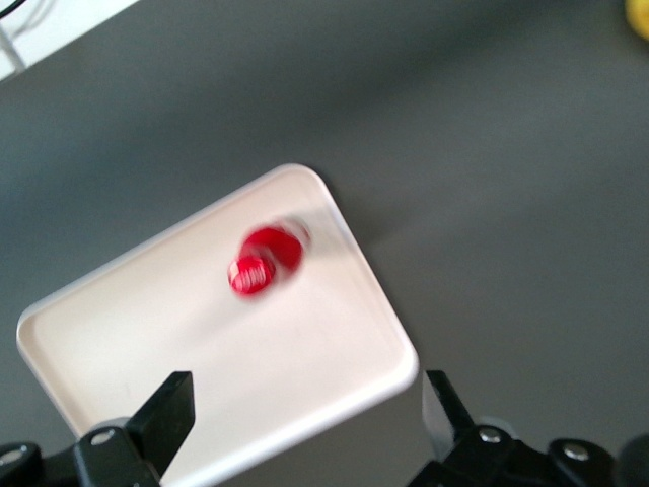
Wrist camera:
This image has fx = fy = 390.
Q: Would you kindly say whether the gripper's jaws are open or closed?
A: Open
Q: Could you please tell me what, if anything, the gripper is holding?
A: Nothing
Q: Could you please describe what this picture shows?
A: A pale, cream-pink tray with a blurry red-capped object that looks like a small bottle sits on a grey surface, with two black gripper fingers at the bottom and part of something yellow in the top right corner.
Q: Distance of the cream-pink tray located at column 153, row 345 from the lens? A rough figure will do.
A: About 41 cm
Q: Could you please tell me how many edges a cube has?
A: 12 edges
